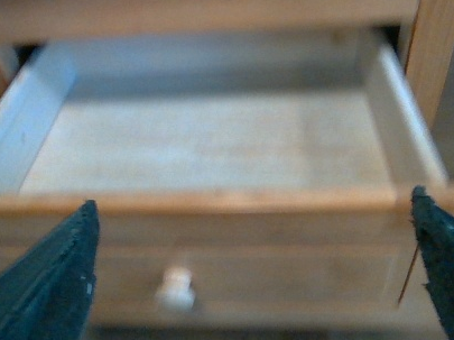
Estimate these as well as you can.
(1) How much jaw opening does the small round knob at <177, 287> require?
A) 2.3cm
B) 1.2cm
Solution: A) 2.3cm
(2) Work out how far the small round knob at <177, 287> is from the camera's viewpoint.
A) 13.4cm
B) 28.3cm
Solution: B) 28.3cm
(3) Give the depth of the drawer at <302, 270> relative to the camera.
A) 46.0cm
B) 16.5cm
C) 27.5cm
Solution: C) 27.5cm
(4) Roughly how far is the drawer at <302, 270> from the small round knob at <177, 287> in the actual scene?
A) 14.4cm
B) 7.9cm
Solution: B) 7.9cm
